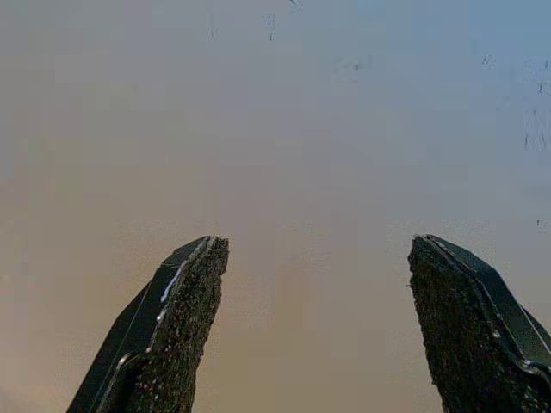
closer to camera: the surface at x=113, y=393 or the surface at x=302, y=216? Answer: the surface at x=113, y=393
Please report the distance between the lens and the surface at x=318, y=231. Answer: 24.4 centimetres
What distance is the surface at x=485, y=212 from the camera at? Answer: 22.3 centimetres
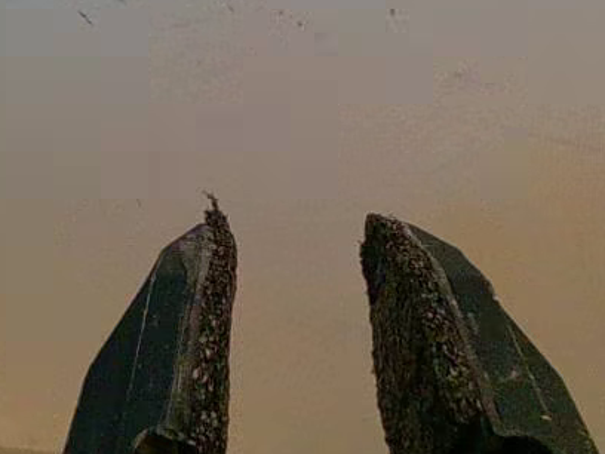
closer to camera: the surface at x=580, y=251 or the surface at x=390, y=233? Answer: the surface at x=390, y=233
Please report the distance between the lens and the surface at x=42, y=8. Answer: 23.5 centimetres
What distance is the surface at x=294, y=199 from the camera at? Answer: 30.6 centimetres
